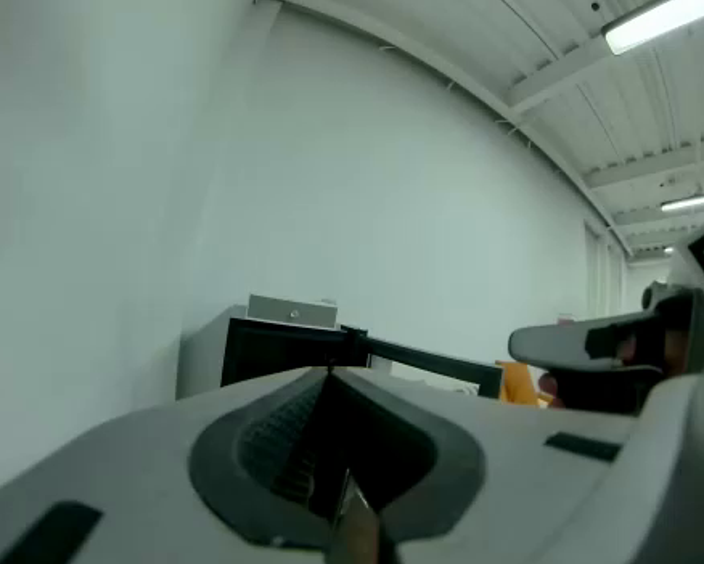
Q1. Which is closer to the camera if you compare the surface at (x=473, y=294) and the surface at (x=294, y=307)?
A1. surface at (x=294, y=307)

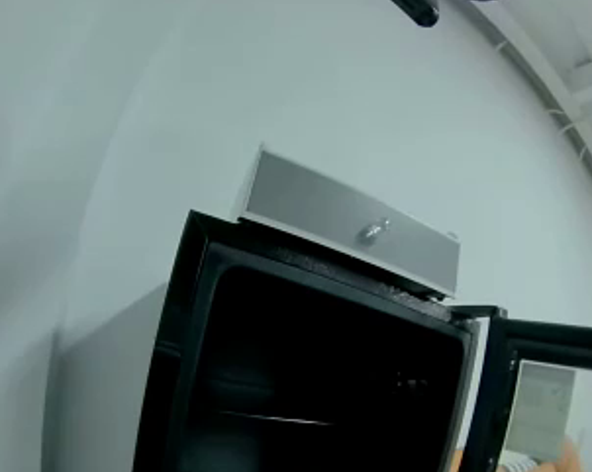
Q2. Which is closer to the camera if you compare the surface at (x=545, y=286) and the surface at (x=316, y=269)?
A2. surface at (x=316, y=269)

